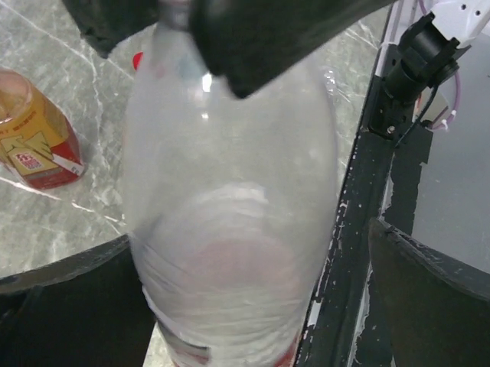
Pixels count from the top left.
Which way is the short bottle located at column 15, row 124 from the fingertips, left or right, and how far? Answer in m. Leave out the unit. Use signs: + is right. -0.235
